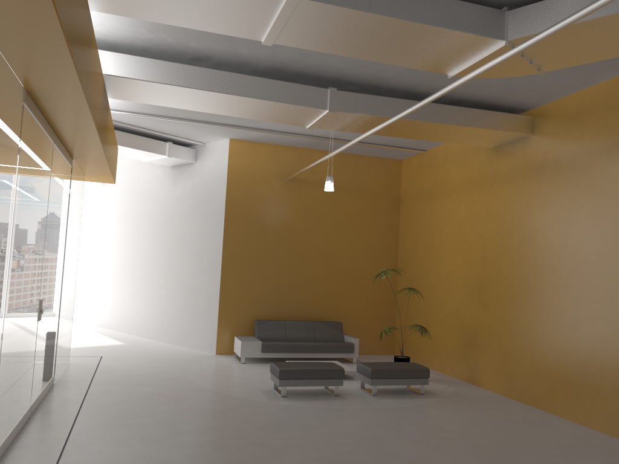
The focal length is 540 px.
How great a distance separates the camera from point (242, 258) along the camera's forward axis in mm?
11242

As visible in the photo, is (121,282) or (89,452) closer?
(89,452)

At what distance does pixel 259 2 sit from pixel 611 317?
5574 millimetres

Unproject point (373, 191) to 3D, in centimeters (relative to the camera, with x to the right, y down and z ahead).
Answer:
(145, -92, 1222)

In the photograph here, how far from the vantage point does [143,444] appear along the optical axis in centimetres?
538

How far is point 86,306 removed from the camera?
49.3ft

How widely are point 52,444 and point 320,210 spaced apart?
7.58 meters

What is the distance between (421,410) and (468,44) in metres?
4.75

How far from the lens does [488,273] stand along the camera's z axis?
29.8ft

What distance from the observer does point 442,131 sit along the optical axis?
27.0 ft

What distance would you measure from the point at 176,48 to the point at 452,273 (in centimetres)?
636

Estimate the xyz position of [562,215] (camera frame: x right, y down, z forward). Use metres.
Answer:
(3.57, -0.23, 7.57)

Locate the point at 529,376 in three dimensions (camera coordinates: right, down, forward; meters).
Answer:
(3.27, 2.14, 7.97)

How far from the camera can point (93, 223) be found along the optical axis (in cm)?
1519

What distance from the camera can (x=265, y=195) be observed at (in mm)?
11466

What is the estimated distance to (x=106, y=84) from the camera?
6830mm

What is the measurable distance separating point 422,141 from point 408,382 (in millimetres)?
4863

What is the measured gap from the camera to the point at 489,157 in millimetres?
9286

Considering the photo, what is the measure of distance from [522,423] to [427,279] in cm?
437

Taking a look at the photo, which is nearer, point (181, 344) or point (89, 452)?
point (89, 452)

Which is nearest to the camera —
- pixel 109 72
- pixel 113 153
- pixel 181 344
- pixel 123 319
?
pixel 109 72

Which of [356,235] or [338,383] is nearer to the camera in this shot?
[338,383]

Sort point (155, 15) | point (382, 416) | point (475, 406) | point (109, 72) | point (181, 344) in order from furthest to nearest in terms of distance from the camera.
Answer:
point (181, 344)
point (475, 406)
point (382, 416)
point (109, 72)
point (155, 15)
